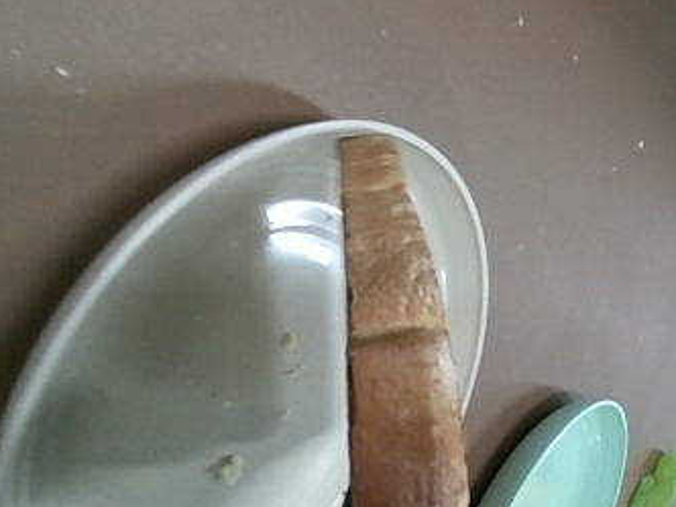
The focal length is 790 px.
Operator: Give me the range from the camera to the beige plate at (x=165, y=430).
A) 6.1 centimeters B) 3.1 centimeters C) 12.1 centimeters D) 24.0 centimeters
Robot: D) 24.0 centimeters
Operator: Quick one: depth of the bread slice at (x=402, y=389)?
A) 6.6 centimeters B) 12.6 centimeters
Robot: B) 12.6 centimeters
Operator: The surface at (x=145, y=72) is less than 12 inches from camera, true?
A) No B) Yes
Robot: B) Yes
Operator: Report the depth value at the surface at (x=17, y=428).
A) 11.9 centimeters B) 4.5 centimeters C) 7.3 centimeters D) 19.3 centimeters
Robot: D) 19.3 centimeters
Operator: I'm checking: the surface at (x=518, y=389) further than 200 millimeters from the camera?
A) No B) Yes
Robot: B) Yes
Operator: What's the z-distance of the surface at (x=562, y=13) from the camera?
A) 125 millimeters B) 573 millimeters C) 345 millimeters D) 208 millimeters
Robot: C) 345 millimeters
